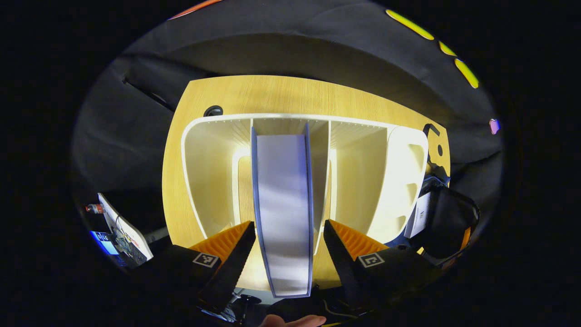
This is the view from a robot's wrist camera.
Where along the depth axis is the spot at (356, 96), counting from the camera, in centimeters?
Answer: ~35.7 cm
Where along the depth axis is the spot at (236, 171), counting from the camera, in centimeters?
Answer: ~31.4 cm
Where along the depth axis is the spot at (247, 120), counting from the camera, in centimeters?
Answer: ~14.1 cm
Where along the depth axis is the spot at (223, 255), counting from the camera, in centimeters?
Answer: ~7.7 cm
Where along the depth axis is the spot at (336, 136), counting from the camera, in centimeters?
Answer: ~20.3 cm
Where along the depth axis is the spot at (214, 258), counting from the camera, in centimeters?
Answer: ~6.5 cm
